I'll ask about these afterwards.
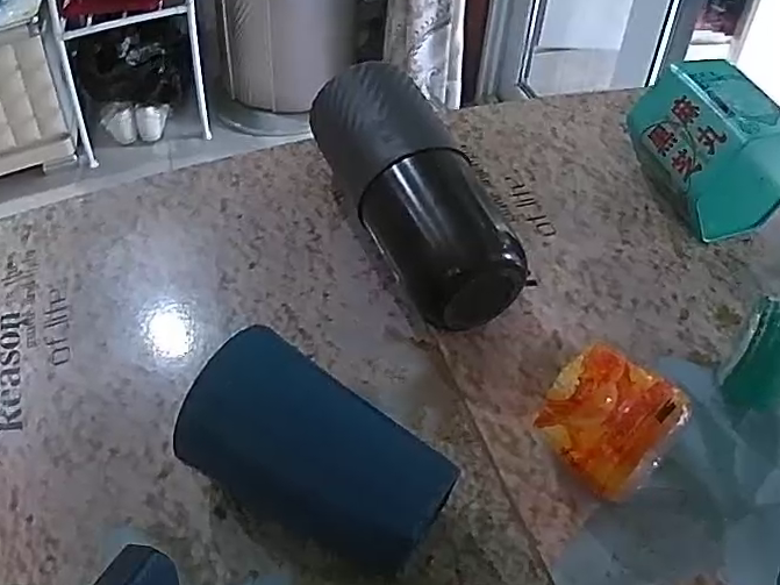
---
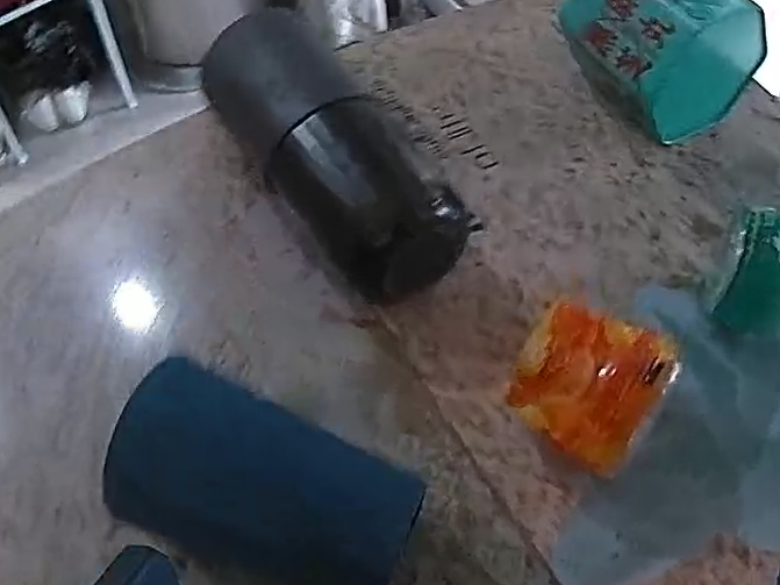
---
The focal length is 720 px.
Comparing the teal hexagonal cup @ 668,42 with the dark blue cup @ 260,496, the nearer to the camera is the dark blue cup.
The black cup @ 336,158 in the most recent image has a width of 0.068 metres.
